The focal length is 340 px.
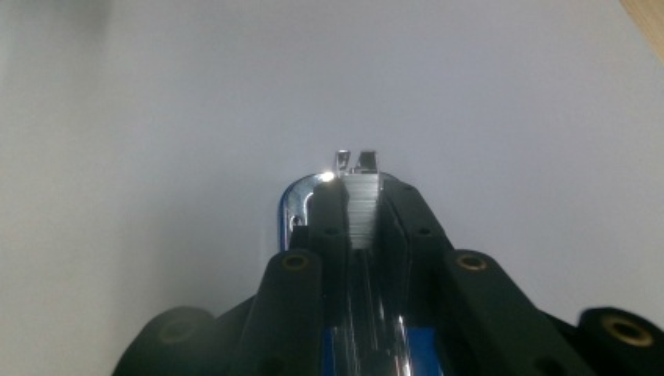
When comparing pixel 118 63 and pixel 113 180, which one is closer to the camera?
pixel 113 180

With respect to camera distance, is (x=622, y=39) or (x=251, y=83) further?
(x=622, y=39)

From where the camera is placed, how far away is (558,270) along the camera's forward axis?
0.149 metres

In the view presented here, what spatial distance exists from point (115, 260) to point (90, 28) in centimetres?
14.0

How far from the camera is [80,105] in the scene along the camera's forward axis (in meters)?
0.169

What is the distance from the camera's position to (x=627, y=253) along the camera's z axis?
6.09 inches

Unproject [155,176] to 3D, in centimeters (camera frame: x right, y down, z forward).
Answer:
(-8.0, -0.5, 15.5)

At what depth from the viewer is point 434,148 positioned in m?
0.172

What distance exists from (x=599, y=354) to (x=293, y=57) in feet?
0.598

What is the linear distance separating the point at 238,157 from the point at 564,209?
158 mm

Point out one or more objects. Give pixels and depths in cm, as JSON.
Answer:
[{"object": "staple strip", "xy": [360, 220], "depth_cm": 9.6}]

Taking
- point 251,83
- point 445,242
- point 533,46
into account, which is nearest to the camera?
point 445,242

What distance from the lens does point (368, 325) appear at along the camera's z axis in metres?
0.087

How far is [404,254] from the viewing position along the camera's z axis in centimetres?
7.5

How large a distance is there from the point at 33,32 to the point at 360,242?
22.0 cm

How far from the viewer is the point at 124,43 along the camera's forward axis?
0.618 ft

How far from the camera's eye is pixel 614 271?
0.150m

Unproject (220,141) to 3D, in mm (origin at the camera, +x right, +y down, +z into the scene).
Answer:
(-54, -22, 165)
